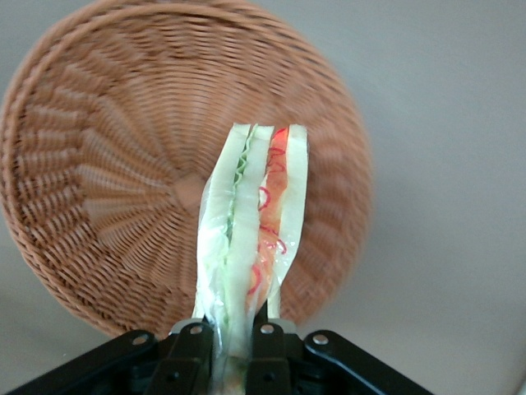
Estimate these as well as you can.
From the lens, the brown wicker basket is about 0.28 m away.
